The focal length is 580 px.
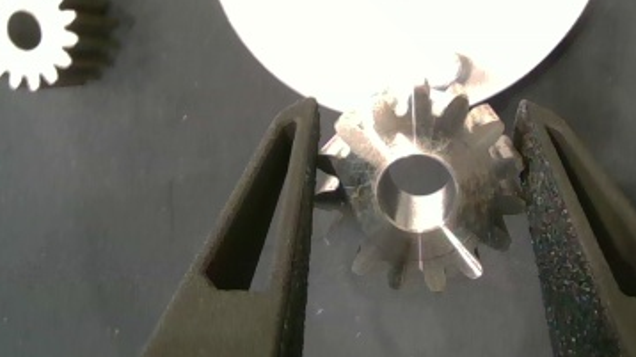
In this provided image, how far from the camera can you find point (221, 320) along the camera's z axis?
7.5 cm

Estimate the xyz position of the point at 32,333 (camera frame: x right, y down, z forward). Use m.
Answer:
(-0.122, 0.066, 0.264)

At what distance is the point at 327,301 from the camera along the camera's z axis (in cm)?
22.8

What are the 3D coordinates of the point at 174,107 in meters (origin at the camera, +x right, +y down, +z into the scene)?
(-0.055, -0.028, 0.227)

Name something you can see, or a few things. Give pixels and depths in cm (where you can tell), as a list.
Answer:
- carrier pins (466, 71): 18.9 cm
- silver planetary gear (418, 196)

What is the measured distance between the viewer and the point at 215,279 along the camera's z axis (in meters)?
0.08

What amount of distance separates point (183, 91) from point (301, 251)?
149 millimetres

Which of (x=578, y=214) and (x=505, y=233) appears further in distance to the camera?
(x=505, y=233)

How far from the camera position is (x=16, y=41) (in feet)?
0.70

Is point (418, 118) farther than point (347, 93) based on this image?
No

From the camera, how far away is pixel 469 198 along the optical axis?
0.11 metres

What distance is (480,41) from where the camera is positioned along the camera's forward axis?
0.19 m

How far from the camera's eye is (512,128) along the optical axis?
0.638ft

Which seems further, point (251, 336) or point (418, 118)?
point (418, 118)

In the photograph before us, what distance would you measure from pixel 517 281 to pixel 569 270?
0.411 ft

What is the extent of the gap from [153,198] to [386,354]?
0.362ft

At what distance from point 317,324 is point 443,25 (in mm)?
124

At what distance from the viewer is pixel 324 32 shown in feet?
0.65
